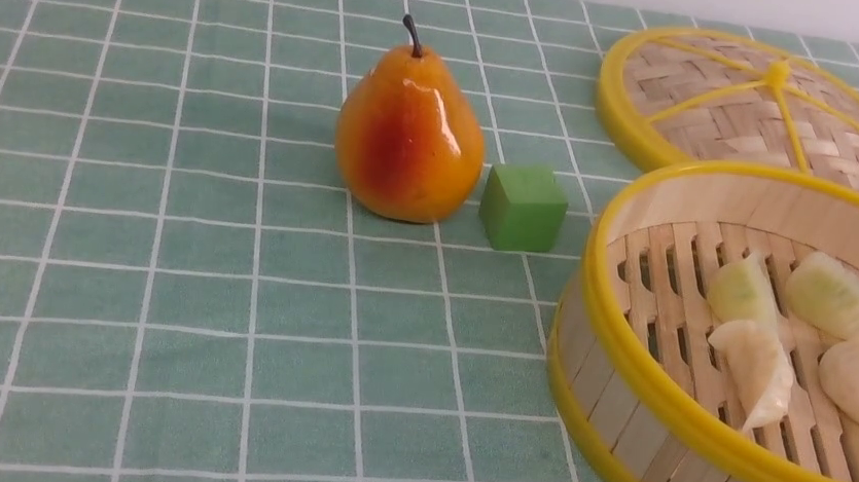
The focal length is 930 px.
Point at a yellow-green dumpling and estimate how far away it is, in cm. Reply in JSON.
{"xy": [740, 293], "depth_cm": 44.8}
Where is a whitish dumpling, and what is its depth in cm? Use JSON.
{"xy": [749, 344], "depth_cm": 42.4}
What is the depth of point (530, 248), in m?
0.51
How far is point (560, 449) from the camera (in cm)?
41.9
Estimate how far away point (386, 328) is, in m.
0.45
